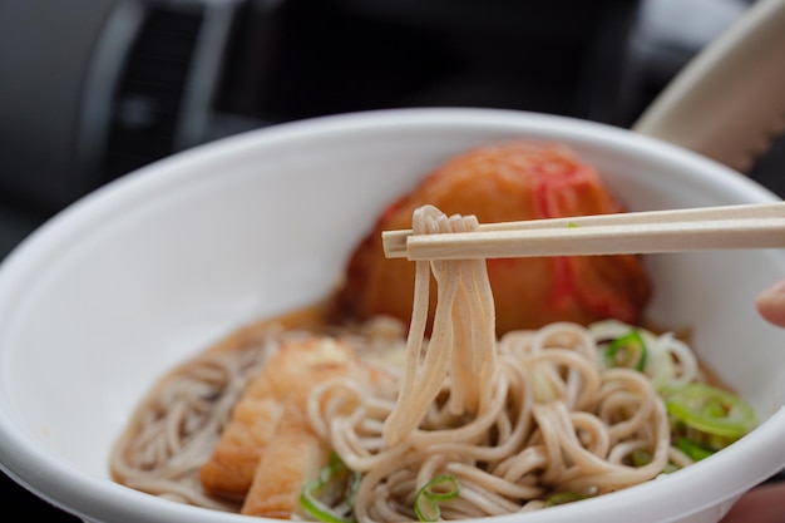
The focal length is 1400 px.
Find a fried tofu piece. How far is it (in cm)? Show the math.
Position in the image: (280, 428)
Opposite edges: (237, 498), (335, 340)
Size in pixels = √((335 − 237)² + (498 − 340)²) = 186 px
Real size ≈ 3.6 cm
Depth = focal length × real size / size in pixels = 1400 × 3.6 / 186 = 27.1 cm
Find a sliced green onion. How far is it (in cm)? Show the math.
Position in the image: (710, 410)
Opposite edges: (665, 396), (754, 423)
Size in pixels = √((754 − 665)² + (423 − 396)²) = 93 px
Real size ≈ 1.8 cm
Depth = focal length × real size / size in pixels = 1400 × 1.8 / 93 = 27.1 cm
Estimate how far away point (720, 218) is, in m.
0.229
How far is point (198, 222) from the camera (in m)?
0.336
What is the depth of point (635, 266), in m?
0.322
